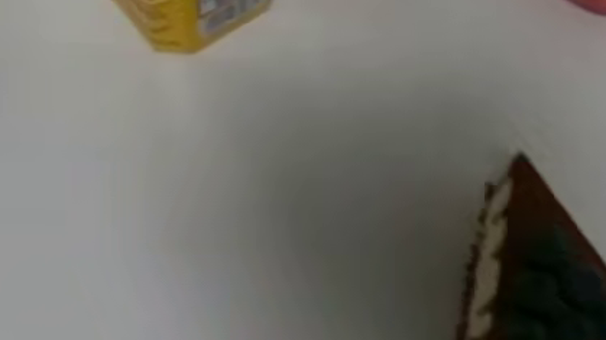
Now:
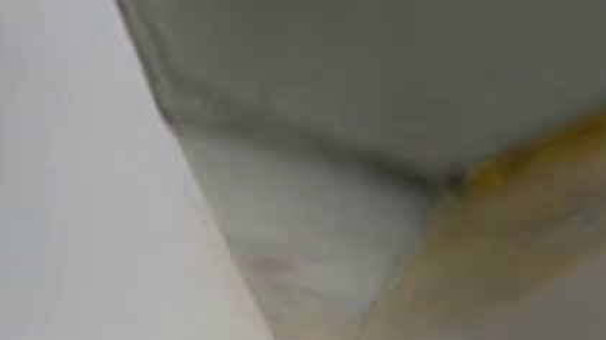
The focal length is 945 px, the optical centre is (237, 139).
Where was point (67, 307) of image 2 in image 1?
[6, 68]
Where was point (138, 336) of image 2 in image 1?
[57, 77]
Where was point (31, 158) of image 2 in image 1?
out of view
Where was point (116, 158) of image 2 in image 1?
out of view
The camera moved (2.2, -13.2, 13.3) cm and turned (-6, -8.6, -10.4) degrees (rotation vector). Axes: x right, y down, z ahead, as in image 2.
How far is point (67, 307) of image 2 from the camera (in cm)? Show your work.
In image 1: (6, 68)
Lens distortion: small
Without the rotation = (6, 68) rotated by (6, 8.6, 10.4) degrees = (174, -57)
Shift in y = -57 - 307 = -364 px
Pixels from centre = -57 - 139 = -196 px
Depth = (focal length × move down - pixels from centre × move ahead) / shift = (945 × (-13.2) - (-196) × 13.3) / (-364) = (-12474 - (-2606.8)) / (-364) = -9867.2 / (-364) = 27.1 cm
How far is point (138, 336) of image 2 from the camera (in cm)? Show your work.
In image 1: (57, 77)
Lens distortion: small
Without the rotation = (57, 77) rotated by (6, 8.6, 10.4) degrees = (222, -40)
Shift in y = -40 - 336 = -376 px
Pixels from centre = -40 - 139 = -179 px
Depth = (focal length × move down - pixels from centre × move ahead) / shift = (945 × (-13.2) - (-179) × 13.3) / (-376) = (-12474 - (-2380.7)) / (-376) = -10093.3 / (-376) = 26.8 cm
